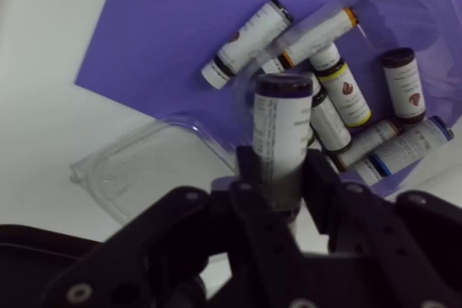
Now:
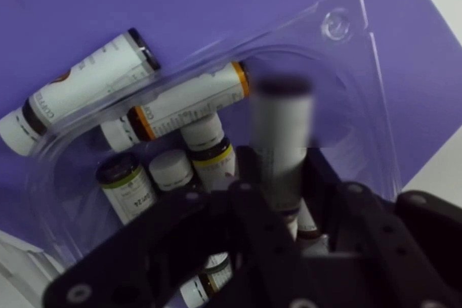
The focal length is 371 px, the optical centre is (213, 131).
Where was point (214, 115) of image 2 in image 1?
[331, 44]
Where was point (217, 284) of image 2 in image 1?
[344, 160]
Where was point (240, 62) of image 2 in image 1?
[346, 5]
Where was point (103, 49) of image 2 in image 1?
[257, 15]
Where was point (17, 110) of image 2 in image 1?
[211, 61]
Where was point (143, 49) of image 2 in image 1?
[282, 10]
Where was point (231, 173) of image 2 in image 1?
[347, 82]
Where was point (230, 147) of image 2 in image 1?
[345, 65]
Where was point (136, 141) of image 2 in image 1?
[282, 70]
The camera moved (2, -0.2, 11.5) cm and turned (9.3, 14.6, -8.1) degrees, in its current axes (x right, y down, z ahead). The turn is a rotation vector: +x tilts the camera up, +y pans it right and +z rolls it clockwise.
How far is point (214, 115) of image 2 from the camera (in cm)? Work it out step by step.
In image 1: (331, 44)
Lens distortion: small
Corrected for the turn = (331, 44) rotated by (-9.3, -14.6, 8.1) degrees = (238, 118)
Disparity in x = 238 - 214 = 24 px
Pixels from centre = 238 - 213 = 25 px
Depth = (focal length * move right - pixels from centre * move ahead) / disparity = (371 * 2 - 25 * 11.5) / 24 = (742 - 287.5) / 24 = 454.5 / 24 = 18.9 cm
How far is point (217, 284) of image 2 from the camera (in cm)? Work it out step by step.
In image 1: (344, 160)
Lens distortion: small
Corrected for the turn = (344, 160) rotated by (-9.3, -14.6, 8.1) degrees = (237, 230)
Disparity in y = 230 - 284 = -54 px
Pixels from centre = 230 - 131 = 99 px
Depth = (focal length * move down - pixels from centre * move ahead) / disparity = (371 * (-0.2) - 99 * 11.5) / (-54) = (-74.2 - 1138.5) / (-54) = -1212.7 / (-54) = 22.5 cm
